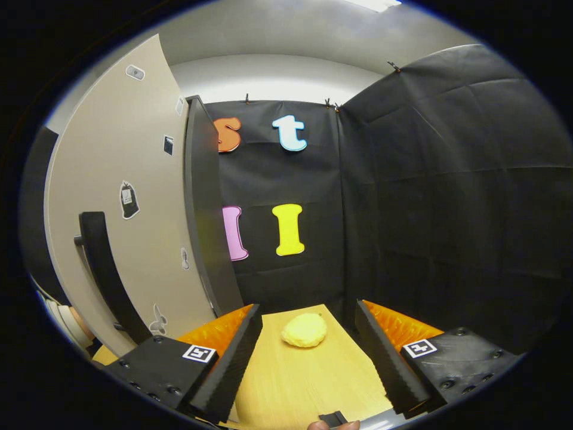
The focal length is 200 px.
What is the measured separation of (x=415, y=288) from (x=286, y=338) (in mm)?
464

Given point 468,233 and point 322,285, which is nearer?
point 468,233

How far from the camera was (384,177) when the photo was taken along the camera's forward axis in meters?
0.642

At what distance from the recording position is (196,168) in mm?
363

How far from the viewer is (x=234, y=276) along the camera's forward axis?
58.5cm

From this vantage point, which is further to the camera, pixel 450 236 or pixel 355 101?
pixel 355 101

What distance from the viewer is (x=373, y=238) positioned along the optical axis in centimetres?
71.5

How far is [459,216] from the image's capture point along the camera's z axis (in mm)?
355

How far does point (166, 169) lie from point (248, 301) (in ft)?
2.555

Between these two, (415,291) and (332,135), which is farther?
(332,135)

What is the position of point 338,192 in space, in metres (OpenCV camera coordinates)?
(0.249, -0.124, 0.897)

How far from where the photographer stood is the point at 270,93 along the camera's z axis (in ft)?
2.838

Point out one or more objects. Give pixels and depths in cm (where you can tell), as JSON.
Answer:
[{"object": "small round yellow coaster", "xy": [304, 329], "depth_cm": 46.5}, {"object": "light wooden worktop", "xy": [303, 376]}, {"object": "beige cabinet door", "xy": [118, 197]}]

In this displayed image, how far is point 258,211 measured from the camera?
0.830 meters

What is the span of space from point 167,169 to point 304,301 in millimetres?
877

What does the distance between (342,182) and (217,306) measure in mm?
809

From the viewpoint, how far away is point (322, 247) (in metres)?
0.882

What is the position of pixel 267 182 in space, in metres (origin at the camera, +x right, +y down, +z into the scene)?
(-0.088, -0.164, 0.838)
